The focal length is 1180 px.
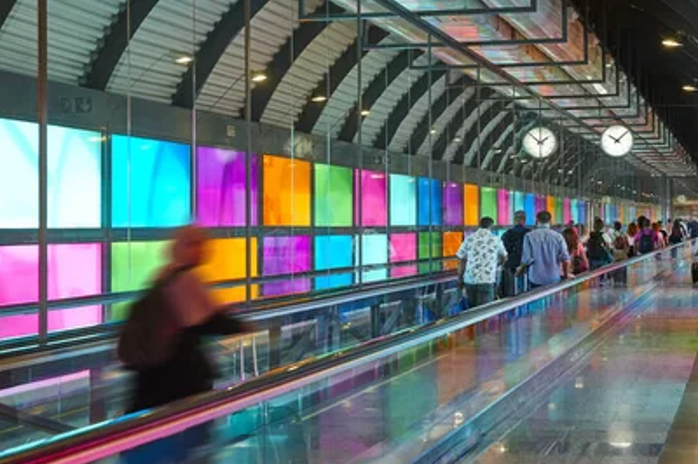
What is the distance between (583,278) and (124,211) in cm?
692

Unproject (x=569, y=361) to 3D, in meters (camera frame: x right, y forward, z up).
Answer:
(2.30, 12.26, -1.36)

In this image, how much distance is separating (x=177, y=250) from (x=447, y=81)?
1496 cm

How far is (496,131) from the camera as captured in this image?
968 inches

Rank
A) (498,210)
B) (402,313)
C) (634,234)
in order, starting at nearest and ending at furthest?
(402,313) < (498,210) < (634,234)

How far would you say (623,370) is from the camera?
11667 mm

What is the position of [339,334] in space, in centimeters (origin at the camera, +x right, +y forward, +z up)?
(-10, 1184, -102)

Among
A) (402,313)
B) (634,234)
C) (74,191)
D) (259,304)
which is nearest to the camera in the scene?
(74,191)

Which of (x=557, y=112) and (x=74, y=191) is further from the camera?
(x=557, y=112)

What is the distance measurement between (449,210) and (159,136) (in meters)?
11.7

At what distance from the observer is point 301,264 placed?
1324 centimetres

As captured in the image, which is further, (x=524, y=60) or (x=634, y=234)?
(x=634, y=234)

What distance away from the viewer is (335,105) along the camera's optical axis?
14610mm

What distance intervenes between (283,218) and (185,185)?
2.91 metres

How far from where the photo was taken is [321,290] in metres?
13.5

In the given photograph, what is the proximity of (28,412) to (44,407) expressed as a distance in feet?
0.46

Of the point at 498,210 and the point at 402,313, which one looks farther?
the point at 498,210

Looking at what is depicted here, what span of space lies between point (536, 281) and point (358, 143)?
2.91 meters

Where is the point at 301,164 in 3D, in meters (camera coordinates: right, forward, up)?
(-0.55, 13.56, 0.77)

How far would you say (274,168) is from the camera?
42.0 feet

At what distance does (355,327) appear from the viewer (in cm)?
1238

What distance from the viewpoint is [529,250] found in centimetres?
1521

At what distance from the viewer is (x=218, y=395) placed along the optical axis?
4.20 metres
